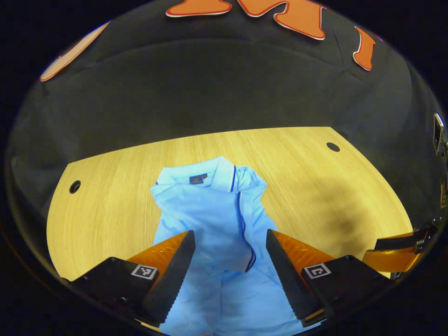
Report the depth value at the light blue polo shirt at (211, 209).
Roughly 251 mm.
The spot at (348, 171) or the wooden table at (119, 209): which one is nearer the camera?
The wooden table at (119, 209) sits closer.
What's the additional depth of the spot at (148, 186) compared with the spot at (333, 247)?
Roughly 126 mm.
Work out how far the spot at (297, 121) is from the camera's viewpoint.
Close to 475 mm.
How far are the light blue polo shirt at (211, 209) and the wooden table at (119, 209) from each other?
About 211 mm.
